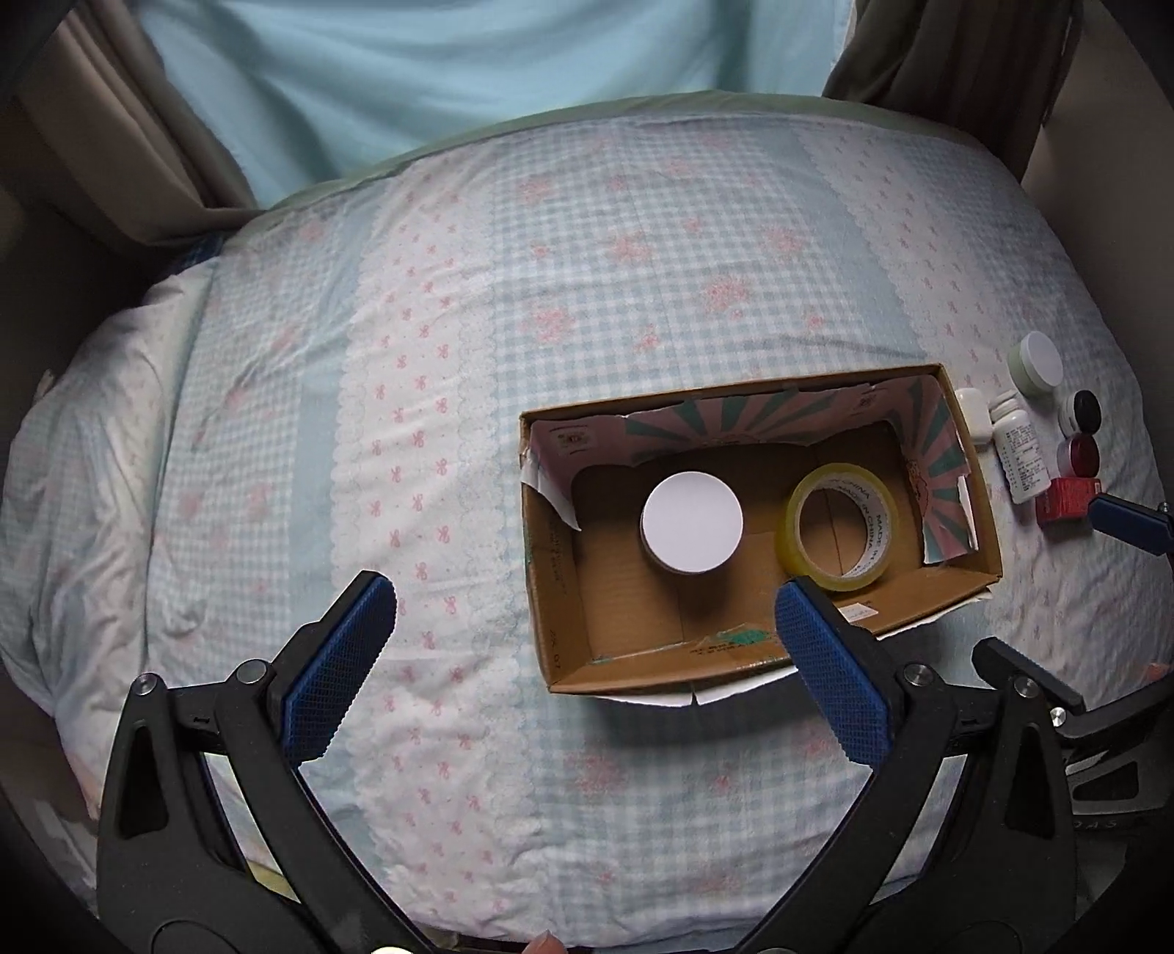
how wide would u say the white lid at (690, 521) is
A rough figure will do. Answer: About 3 inches, judging by the image.
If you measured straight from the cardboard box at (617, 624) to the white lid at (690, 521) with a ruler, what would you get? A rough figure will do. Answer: Somewhere around 4 inches.
